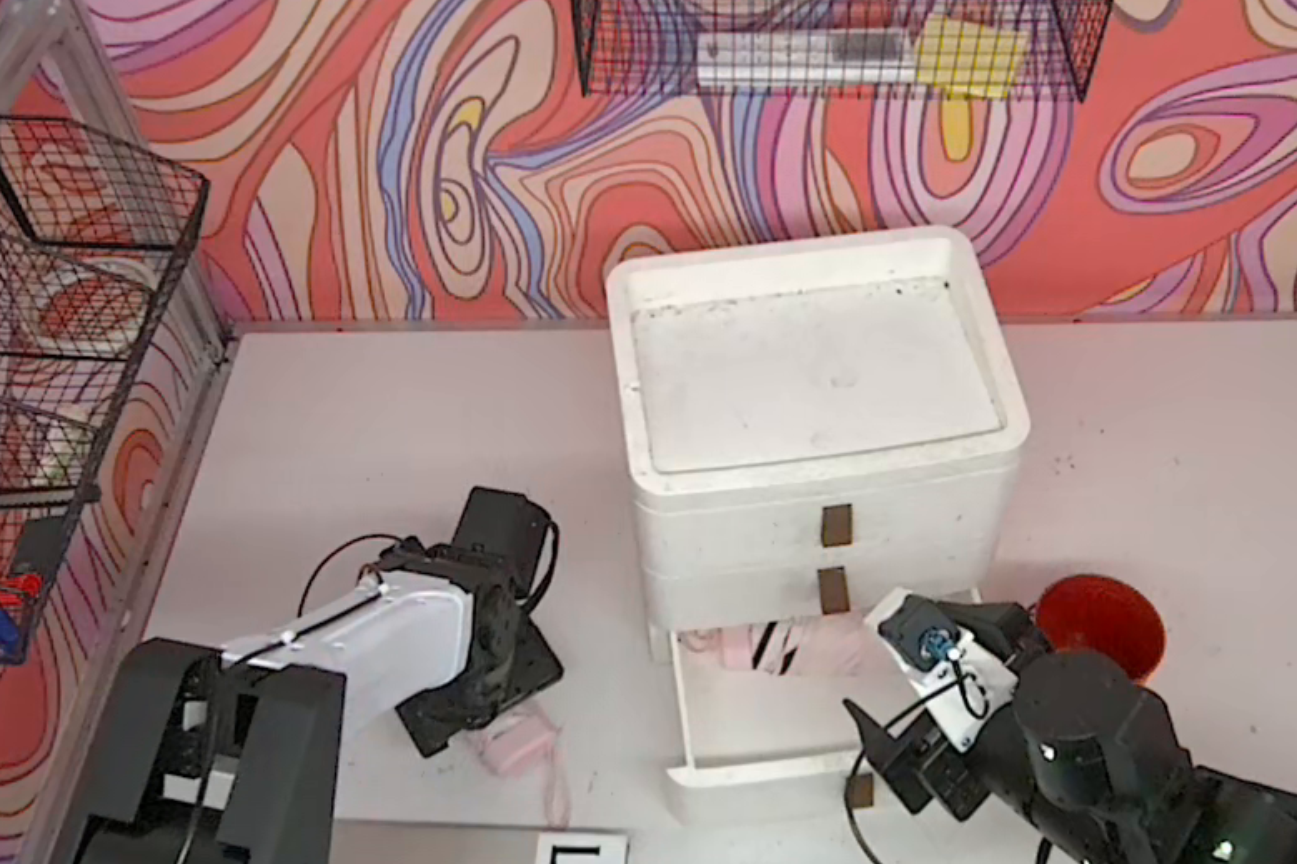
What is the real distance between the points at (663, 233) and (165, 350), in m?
0.500
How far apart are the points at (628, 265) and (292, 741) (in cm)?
47.9
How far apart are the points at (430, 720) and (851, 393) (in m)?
0.376
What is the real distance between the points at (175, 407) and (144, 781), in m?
0.809
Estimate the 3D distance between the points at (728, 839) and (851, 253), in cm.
44.3
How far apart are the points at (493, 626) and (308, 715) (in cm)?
23.0
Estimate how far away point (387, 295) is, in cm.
124.0
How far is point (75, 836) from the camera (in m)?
0.487
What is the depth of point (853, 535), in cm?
84.0
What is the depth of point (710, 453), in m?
0.821
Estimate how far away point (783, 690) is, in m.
0.954
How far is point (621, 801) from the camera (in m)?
0.921
